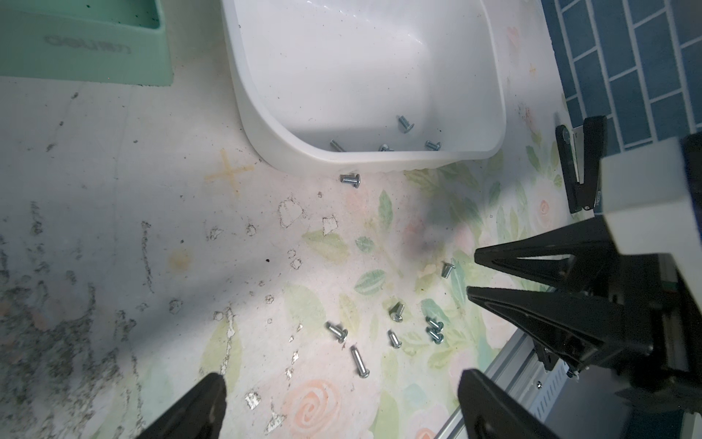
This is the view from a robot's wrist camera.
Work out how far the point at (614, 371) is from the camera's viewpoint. Around 13.8 cm
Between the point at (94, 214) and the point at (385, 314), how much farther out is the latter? Around 9.4 cm
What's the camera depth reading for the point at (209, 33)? Around 17.4 cm
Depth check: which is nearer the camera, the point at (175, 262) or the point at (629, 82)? The point at (175, 262)
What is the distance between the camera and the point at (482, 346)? Around 30.0 cm
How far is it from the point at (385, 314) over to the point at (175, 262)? Around 17.3 cm
